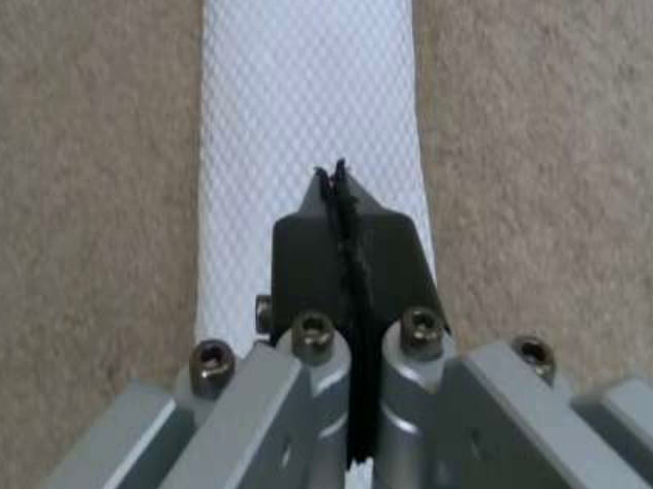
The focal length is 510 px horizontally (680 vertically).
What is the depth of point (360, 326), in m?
0.105
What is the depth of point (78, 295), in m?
0.193
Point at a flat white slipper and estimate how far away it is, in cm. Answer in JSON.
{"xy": [304, 91], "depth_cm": 20.8}
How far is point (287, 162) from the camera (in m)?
0.203
